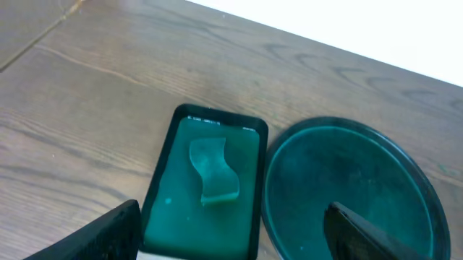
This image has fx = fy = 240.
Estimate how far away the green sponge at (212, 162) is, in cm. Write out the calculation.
True span ≈ 11.8 cm
Opposite edges: (206, 138), (222, 200)
Span in pixels = √((222 − 206)² + (200 − 138)²) = 64 px
Depth = focal length × true span / span in pixels = 240 × 11.8 / 64 = 44.2 cm
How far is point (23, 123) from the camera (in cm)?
44.6
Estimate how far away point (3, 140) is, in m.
0.425
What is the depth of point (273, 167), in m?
0.469
